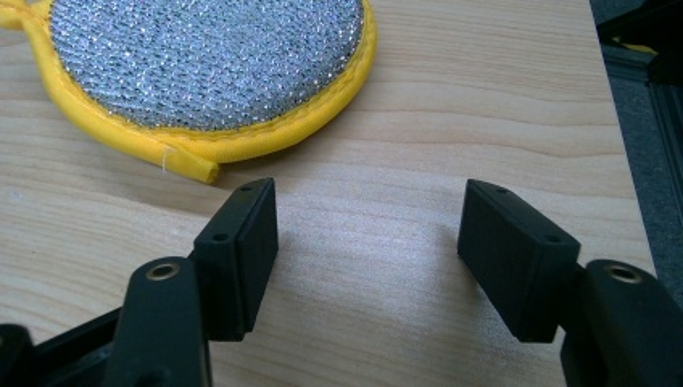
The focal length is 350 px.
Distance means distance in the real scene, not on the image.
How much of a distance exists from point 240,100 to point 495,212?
7.7 cm

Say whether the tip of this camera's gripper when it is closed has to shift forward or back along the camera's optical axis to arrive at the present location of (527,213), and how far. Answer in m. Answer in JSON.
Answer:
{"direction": "back", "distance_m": 0.037}

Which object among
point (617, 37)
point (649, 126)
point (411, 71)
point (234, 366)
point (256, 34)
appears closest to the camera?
point (234, 366)

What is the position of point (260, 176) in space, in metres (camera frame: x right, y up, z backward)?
(-0.028, 0.006, -0.122)

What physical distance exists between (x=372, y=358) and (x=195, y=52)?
10.7cm

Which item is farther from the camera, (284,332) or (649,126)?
(649,126)

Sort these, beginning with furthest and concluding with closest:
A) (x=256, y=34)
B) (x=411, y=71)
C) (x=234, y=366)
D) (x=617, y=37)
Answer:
1. (x=617, y=37)
2. (x=411, y=71)
3. (x=256, y=34)
4. (x=234, y=366)

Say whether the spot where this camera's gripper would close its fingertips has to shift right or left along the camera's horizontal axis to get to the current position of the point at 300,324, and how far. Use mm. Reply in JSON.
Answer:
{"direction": "left", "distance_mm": 20}

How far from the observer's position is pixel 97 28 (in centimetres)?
11.3

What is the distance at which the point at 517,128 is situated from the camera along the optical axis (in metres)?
0.133

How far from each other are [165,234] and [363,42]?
3.71 inches

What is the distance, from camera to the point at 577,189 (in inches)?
4.74

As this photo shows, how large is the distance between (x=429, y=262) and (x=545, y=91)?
91mm

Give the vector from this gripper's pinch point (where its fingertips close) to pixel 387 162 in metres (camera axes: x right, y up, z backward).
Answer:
(0.008, 0.018, -0.013)

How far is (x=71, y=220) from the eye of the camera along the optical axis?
4.45 inches

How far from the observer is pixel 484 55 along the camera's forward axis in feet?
0.496

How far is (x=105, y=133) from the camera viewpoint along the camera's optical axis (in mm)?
104

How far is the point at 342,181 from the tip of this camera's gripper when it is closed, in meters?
0.016

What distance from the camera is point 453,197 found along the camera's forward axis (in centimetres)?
11.9

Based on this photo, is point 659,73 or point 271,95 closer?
point 271,95

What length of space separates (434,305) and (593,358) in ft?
0.149

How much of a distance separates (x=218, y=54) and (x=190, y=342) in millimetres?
92

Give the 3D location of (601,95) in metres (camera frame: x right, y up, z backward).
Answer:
(0.106, 0.039, -0.141)

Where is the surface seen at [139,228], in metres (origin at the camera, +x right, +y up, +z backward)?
(-0.065, -0.011, -0.112)

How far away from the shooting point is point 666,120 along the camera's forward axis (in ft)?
3.530

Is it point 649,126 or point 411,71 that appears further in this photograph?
point 649,126

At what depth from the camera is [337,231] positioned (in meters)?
0.113
